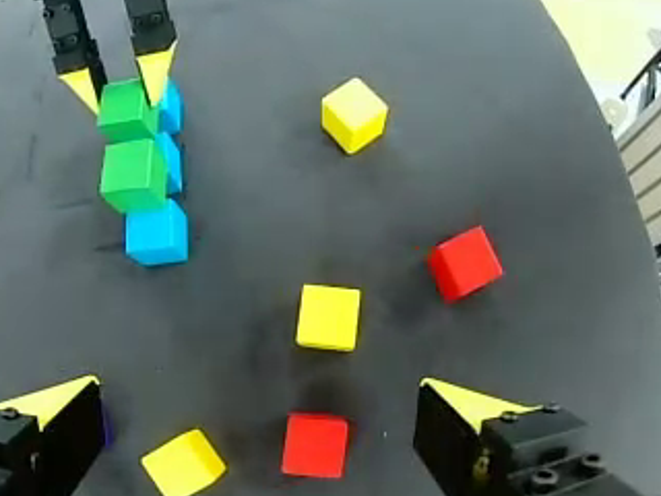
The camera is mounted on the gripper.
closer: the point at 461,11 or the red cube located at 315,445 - The red cube located at 315,445.
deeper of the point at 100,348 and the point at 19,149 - The point at 19,149.
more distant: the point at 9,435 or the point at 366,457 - The point at 366,457.
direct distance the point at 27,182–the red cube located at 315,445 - 27.7 centimeters.
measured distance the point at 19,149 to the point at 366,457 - 34.1 centimeters.
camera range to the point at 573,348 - 24.6 centimeters.
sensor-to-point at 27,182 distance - 27.1 centimeters.
